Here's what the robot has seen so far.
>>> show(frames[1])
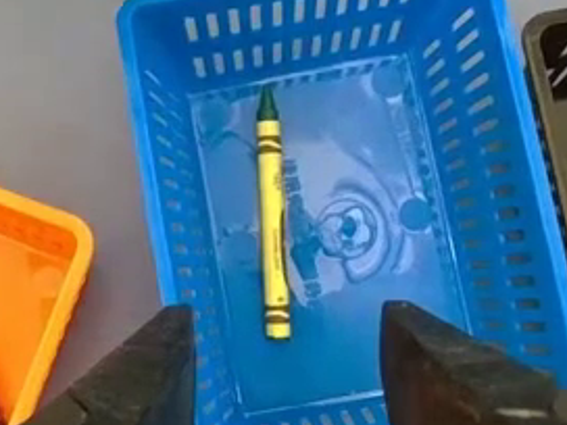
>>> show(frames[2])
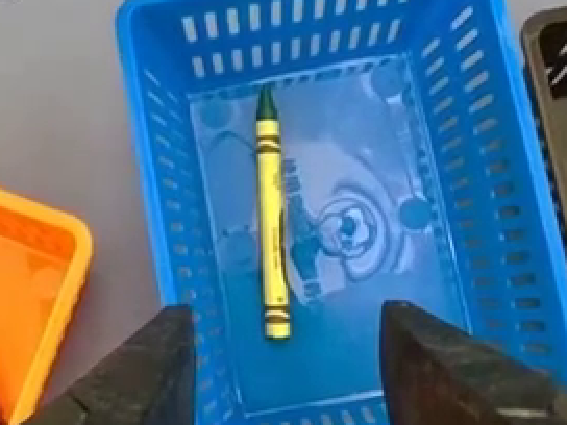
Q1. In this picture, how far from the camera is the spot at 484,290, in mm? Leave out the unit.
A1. 236

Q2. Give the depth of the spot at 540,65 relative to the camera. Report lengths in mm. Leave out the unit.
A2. 206

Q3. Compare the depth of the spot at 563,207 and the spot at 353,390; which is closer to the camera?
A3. spot at 563,207

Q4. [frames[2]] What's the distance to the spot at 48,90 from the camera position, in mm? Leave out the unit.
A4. 254

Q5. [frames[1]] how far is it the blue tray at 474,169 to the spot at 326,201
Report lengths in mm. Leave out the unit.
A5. 52

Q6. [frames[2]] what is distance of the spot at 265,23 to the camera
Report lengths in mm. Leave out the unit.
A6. 225

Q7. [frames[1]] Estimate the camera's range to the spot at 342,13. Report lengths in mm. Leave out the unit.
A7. 228

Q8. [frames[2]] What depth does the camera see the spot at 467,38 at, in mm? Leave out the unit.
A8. 221

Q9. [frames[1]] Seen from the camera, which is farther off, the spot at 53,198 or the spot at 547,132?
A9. spot at 53,198

